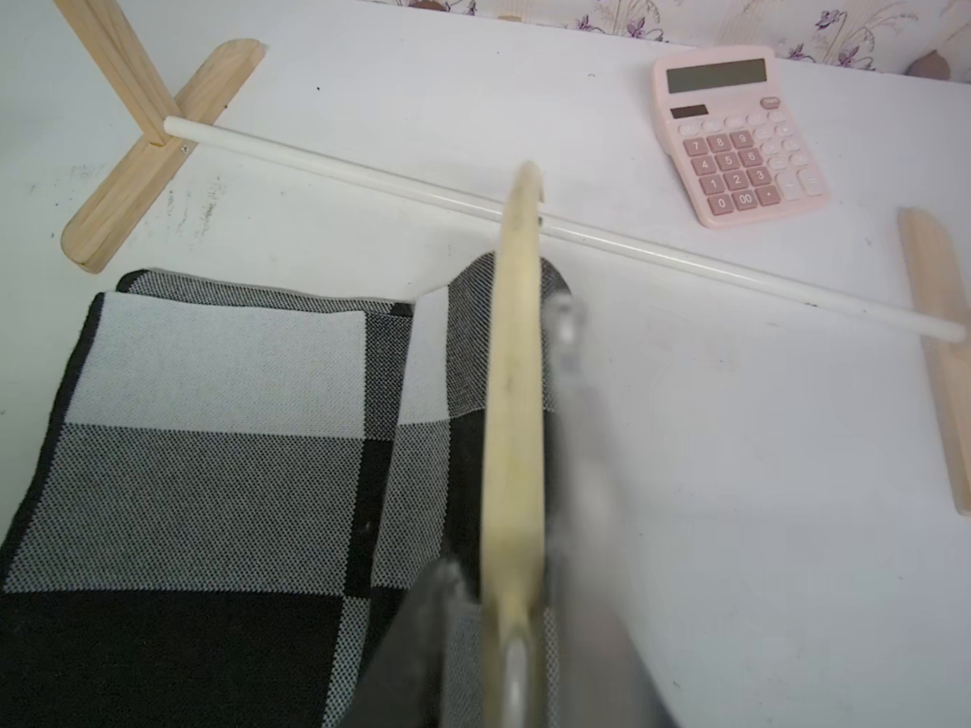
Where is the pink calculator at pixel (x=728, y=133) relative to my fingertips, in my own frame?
Right 186 mm, up 34 mm and forward 353 mm.

